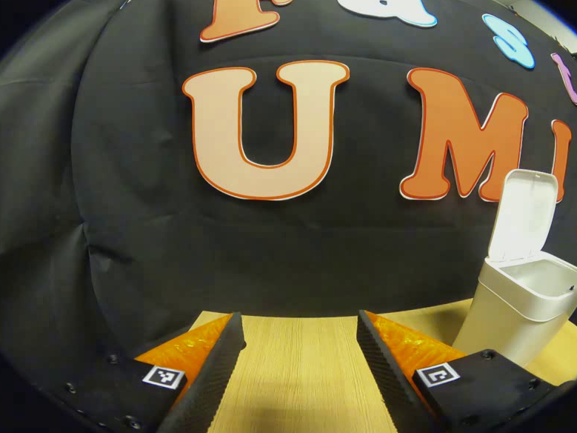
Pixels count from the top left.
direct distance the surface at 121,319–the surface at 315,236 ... 53 cm
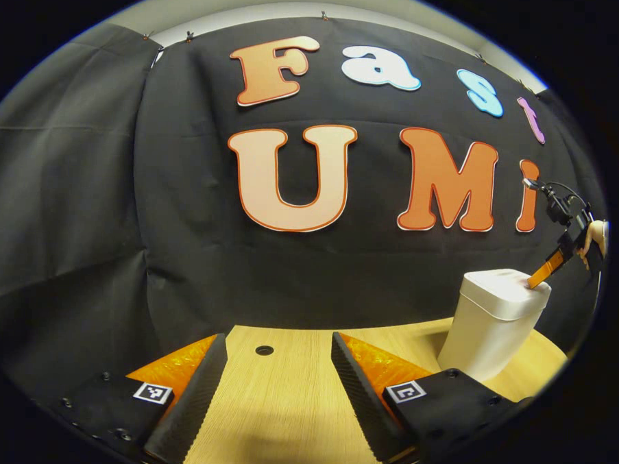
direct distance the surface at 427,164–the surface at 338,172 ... 25 cm
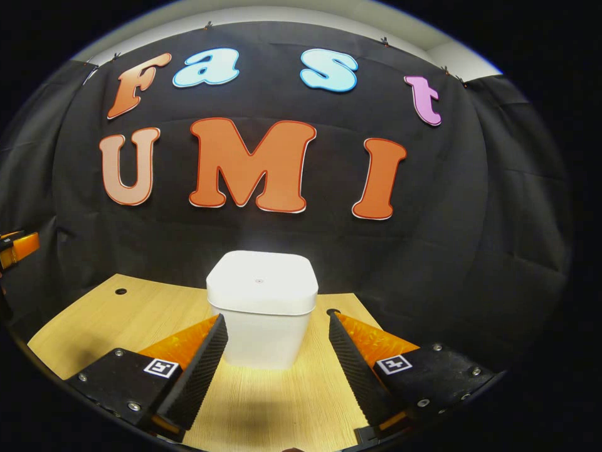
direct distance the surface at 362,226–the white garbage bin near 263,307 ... 46 cm
